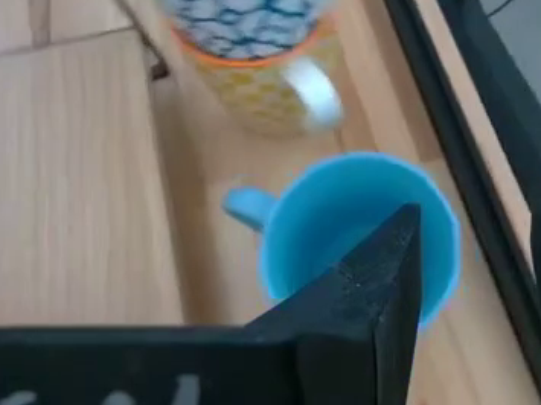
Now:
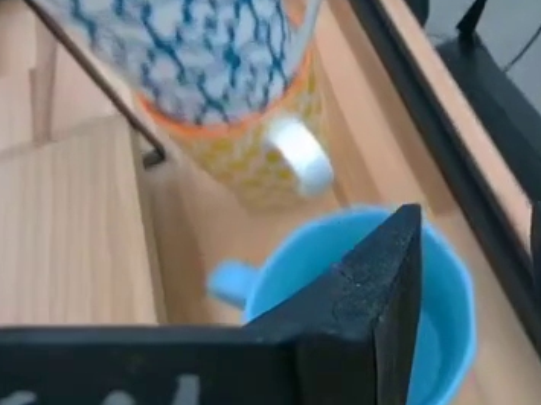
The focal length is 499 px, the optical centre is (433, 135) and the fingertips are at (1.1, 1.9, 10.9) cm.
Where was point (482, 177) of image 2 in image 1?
[471, 138]
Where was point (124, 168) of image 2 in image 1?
[136, 84]
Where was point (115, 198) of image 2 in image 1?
[127, 114]
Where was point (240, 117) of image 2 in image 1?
[263, 56]
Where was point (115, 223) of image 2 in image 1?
[128, 136]
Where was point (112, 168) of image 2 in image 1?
[124, 83]
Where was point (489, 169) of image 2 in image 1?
[480, 134]
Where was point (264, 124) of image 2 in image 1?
[284, 63]
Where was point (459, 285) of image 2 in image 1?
[445, 223]
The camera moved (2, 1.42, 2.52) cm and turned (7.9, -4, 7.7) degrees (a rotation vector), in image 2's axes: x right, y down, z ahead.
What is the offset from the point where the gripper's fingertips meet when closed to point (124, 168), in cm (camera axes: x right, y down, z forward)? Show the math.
Same point in image 1: (136, 84)
Lens distortion: small
With the camera's turn undone = (136, 84) rotated by (-7.9, 4, -7.7) degrees = (182, 190)
Parallax in x = 182 - 124 = 58 px
Pixels from centre = 182 - 433 = -251 px
Depth = (focal length * move right - pixels from centre * move ahead) / parallax = (499 * 2 - (-251) * 2.52) / 58 = (998 - (-632.52)) / 58 = 1630.52 / 58 = 28.1 cm
Right of the camera ≈ -17.6 cm
Down from the camera ≈ 1.9 cm
Offset = (right, down, depth) - fingertips = (-17.6, 1.9, 28.1) - (1.1, 1.9, 10.9) = (-18.7, 0.0, 17.2) cm
Between the fingers? no
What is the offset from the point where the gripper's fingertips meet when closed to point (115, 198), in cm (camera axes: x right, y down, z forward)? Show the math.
Same point in image 1: (127, 114)
Lens distortion: small
With the camera's turn undone = (127, 114) rotated by (-7.9, 4, -7.7) degrees = (175, 220)
Parallax in x = 175 - 115 = 60 px
Pixels from centre = 175 - 433 = -258 px
Depth = (focal length * move right - pixels from centre * move ahead) / parallax = (499 * 2 - (-258) * 2.52) / 60 = (998 - (-650.16)) / 60 = 1648.16 / 60 = 27.5 cm
Right of the camera ≈ -17.8 cm
Down from the camera ≈ 3.5 cm
Offset = (right, down, depth) - fingertips = (-17.8, 3.5, 27.5) - (1.1, 1.9, 10.9) = (-18.9, 1.6, 16.6) cm
Between the fingers? no
